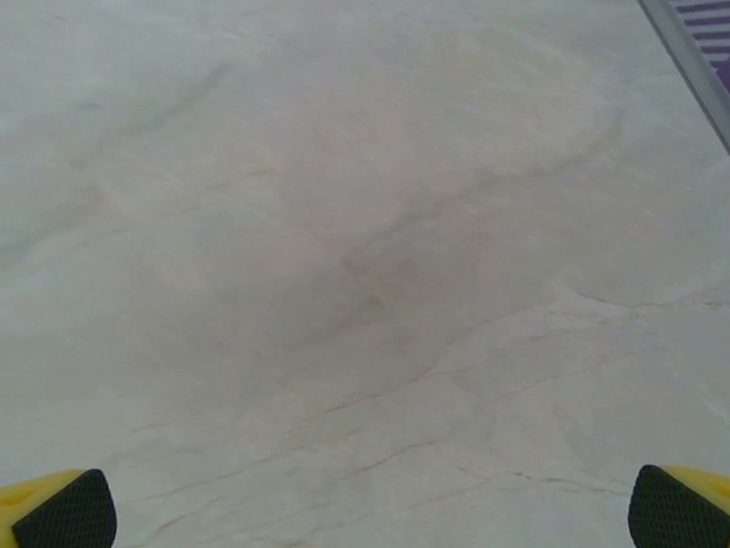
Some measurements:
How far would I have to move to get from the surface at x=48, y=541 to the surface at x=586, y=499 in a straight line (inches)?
8

